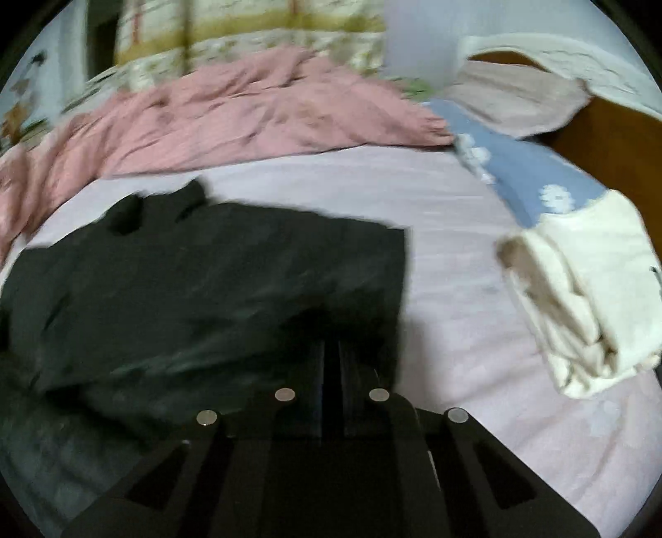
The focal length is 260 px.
viewer distance to the blue pillow located at (x=517, y=174) (cm) = 33.3
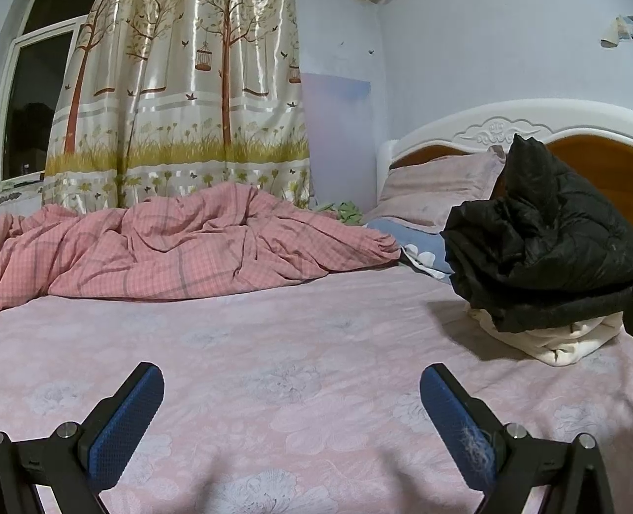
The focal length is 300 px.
viewer distance to the pink floral bedsheet located at (x=291, y=322) (cm) = 41.9
